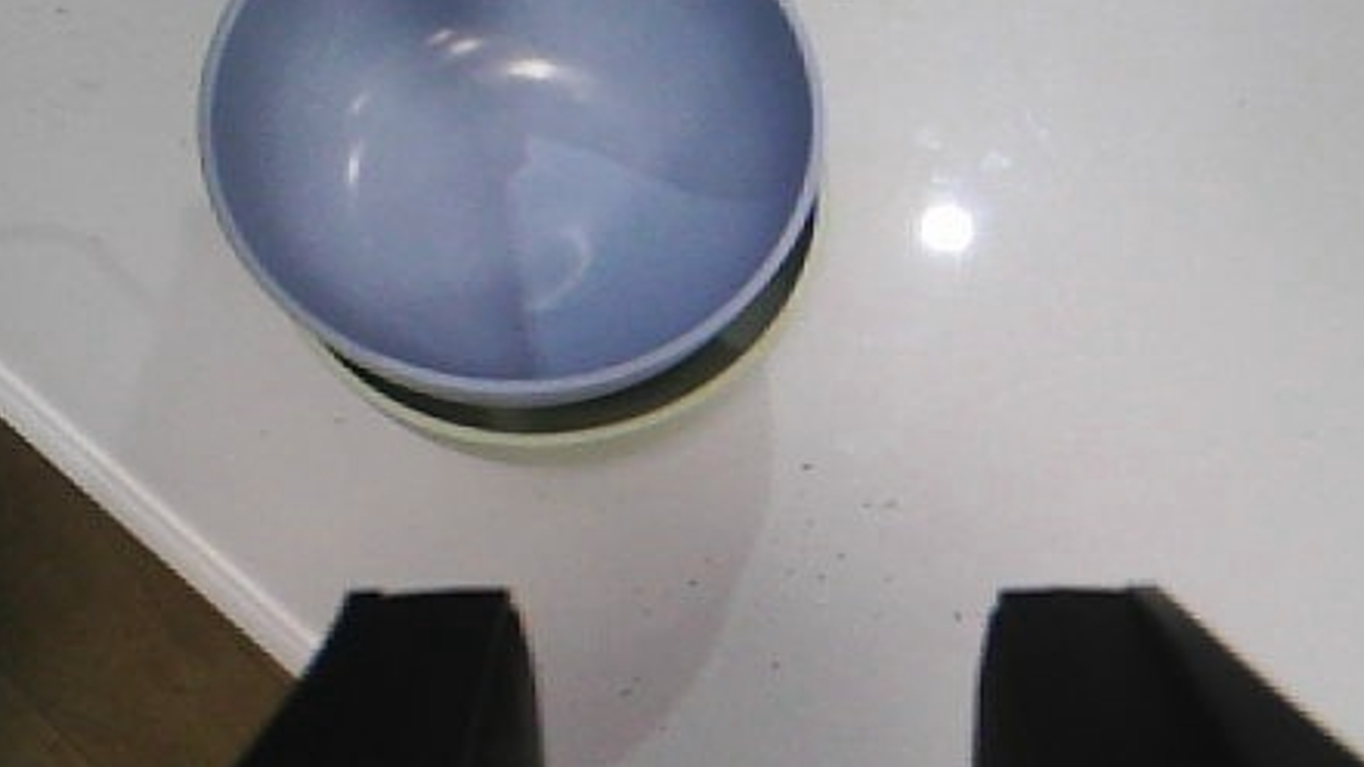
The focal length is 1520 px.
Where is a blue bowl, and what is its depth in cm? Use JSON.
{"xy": [514, 184], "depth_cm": 39.3}
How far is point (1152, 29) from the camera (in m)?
0.468
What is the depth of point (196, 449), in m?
0.396
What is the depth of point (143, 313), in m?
0.415
